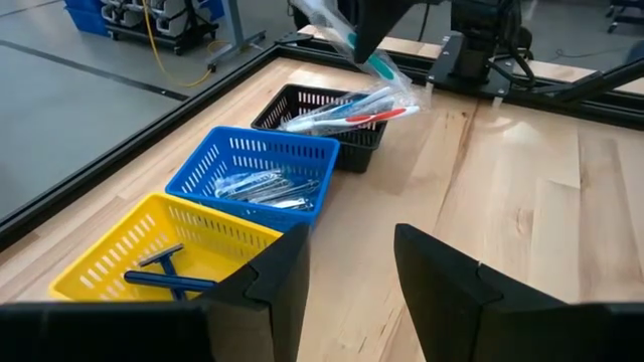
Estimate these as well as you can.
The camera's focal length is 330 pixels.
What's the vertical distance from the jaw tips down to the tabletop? The drop is 18.5 cm.
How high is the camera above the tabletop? The camera is at 27.6 cm.
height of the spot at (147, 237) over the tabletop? It's 2.8 cm up.
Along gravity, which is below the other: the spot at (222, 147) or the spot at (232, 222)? It's the spot at (222, 147).
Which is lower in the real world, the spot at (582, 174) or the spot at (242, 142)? It's the spot at (582, 174).
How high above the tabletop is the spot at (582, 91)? It's 3.9 cm up.
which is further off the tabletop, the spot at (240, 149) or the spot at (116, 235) The spot at (116, 235) is higher.
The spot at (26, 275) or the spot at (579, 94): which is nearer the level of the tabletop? The spot at (26, 275) is lower.
